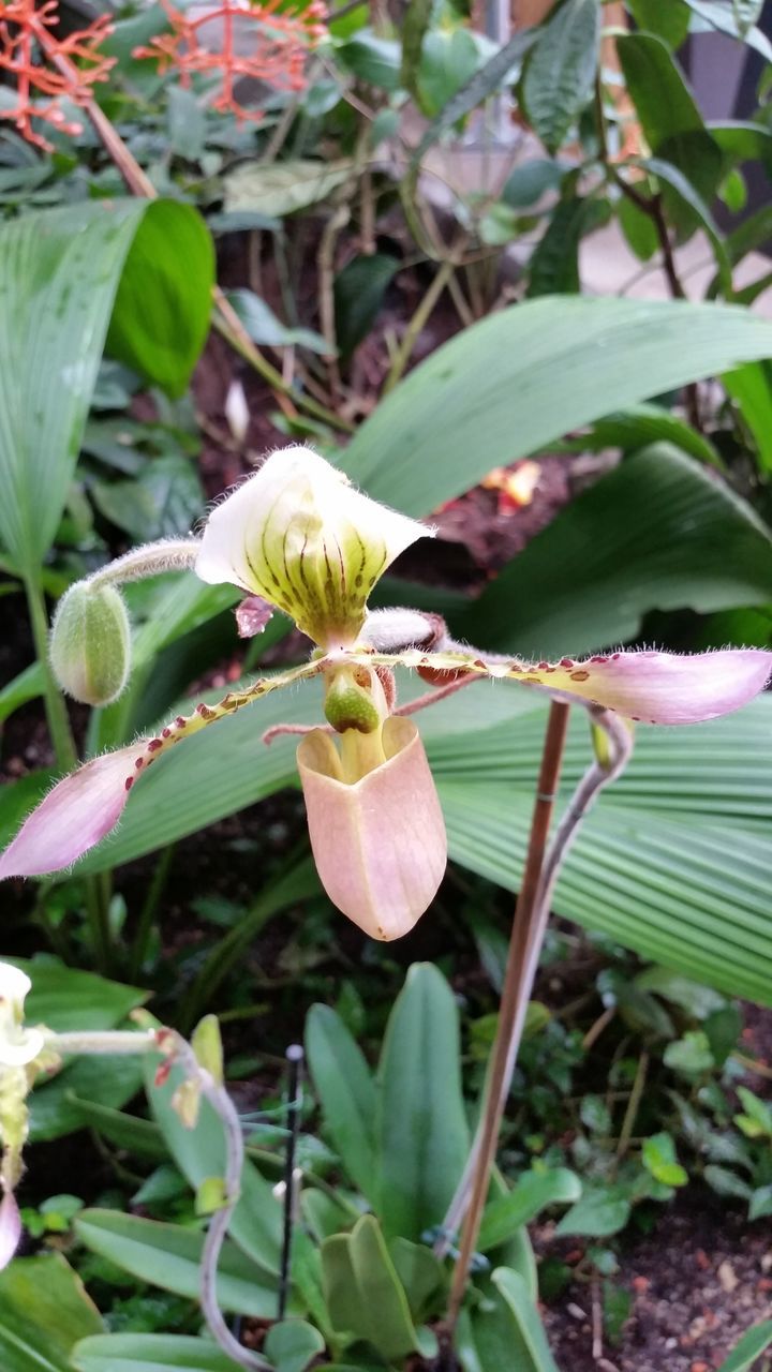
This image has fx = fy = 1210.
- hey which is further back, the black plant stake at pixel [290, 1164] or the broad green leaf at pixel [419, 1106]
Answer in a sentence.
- The broad green leaf sits farther back.
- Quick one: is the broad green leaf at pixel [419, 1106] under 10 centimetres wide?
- yes
